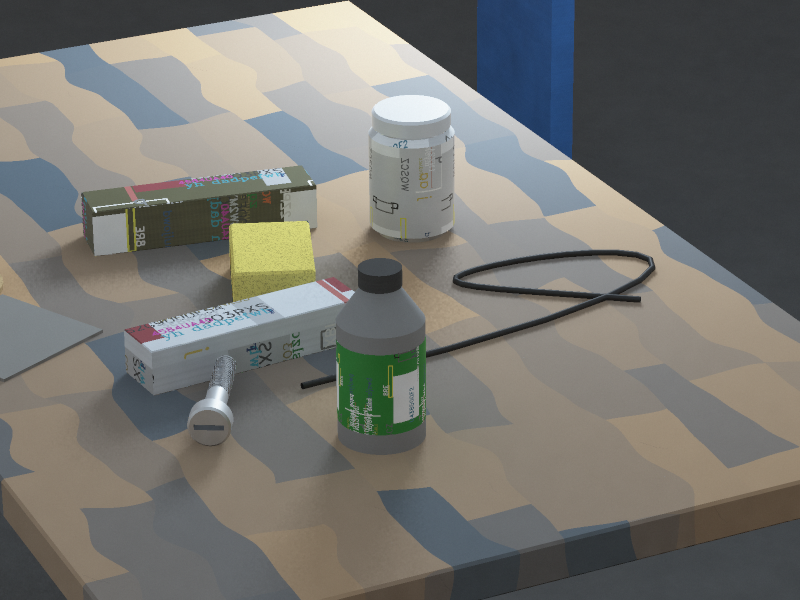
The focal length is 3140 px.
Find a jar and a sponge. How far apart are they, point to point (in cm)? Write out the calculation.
Jar: pixel (411, 168), depth ~ 243.1 cm
Sponge: pixel (269, 257), depth ~ 235.0 cm
Gap across the image ~ 12.7 cm
Depth gap = 243.1 - 235.0 = 8.1 cm
Distance = sqrt(gap across the image**2 + depth gap**2) = sqrt(12.7**2 + 8.1**2) = 15.1 cm
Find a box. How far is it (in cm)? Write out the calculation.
Position in the image: (194, 209)
Edges: (83, 224), (316, 195)
Size in the image = sqrt((316 - 83)**2 + (224 - 195)**2) = 235 px
Actual size ~ 18.5 cm
Depth = focal length * actual size / size in the image = 3140 * 18.5 / 235 = 247.2 cm
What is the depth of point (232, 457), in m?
2.139
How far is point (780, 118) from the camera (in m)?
4.415
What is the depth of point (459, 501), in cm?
208.0
